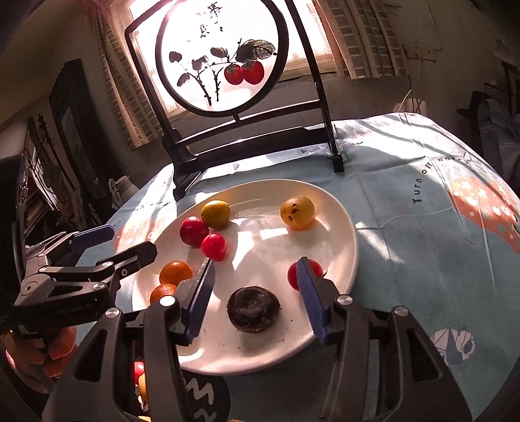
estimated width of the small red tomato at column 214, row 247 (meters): 0.033
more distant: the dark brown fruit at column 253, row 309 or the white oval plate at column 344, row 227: white oval plate
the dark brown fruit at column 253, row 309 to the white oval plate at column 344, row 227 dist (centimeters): 11.2
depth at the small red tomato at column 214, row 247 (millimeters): 224
